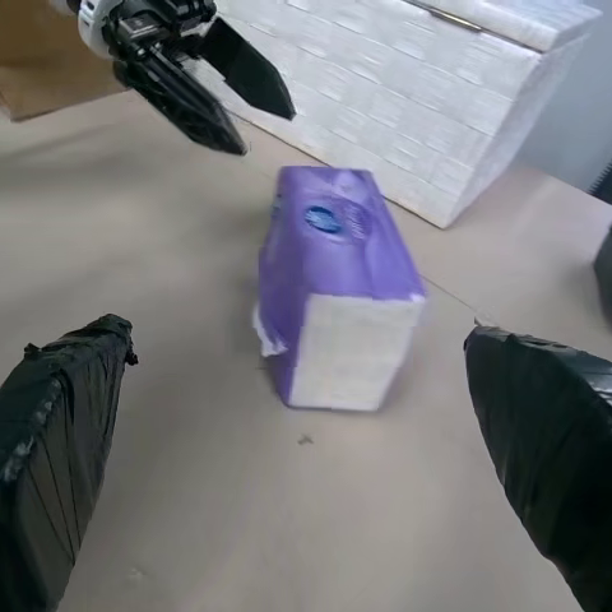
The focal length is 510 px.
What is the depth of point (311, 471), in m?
0.252
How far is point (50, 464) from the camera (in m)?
0.064
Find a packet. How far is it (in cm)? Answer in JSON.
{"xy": [339, 286], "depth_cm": 23.2}
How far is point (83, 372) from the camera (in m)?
0.076
